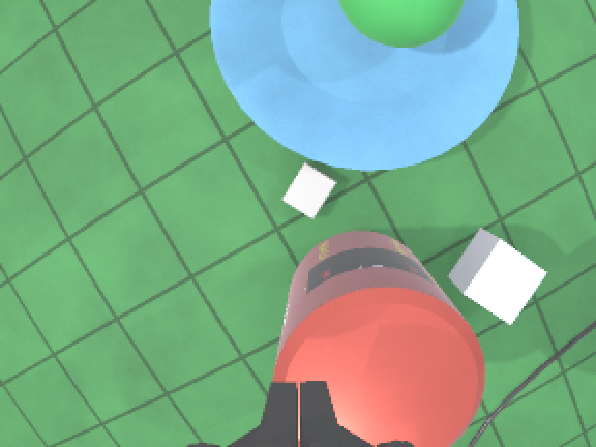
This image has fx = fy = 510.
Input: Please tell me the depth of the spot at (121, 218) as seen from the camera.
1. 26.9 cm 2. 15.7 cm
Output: 1
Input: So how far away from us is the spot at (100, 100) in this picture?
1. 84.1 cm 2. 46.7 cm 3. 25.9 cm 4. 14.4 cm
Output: 3
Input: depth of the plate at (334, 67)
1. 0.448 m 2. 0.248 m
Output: 2
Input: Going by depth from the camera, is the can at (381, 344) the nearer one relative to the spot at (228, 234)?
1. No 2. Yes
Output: 2
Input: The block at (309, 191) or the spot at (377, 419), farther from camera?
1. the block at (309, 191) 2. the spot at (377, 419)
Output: 1
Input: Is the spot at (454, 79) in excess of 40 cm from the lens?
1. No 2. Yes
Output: 1
